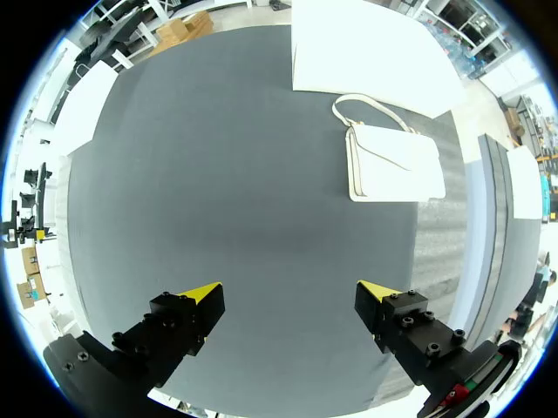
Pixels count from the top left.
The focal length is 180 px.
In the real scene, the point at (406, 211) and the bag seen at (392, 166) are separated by 11.9 cm, point to point.
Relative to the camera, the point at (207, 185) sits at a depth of 32.1 cm.
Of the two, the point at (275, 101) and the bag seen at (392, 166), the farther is the point at (275, 101).
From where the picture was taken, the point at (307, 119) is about 32.3 cm away.
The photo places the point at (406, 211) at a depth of 32.5 cm.
